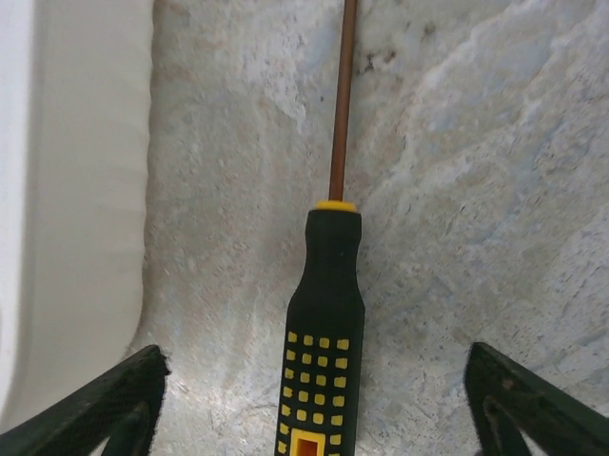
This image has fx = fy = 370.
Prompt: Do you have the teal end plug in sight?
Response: no

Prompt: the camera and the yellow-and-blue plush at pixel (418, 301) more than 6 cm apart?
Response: I'd need a view that shows the yellow-and-blue plush, and this one doesn't.

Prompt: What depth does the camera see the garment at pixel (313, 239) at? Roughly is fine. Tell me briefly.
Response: I can't find the garment in this picture.

